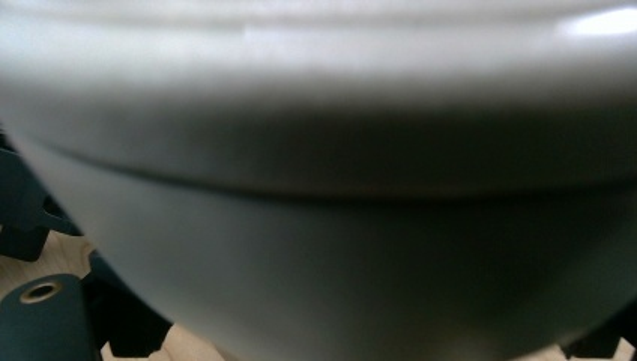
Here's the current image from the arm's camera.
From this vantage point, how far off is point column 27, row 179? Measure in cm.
14 centimeters

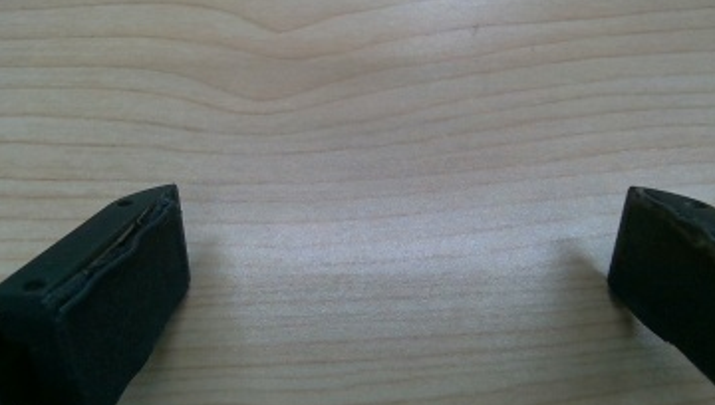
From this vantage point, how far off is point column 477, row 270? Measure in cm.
10 centimeters

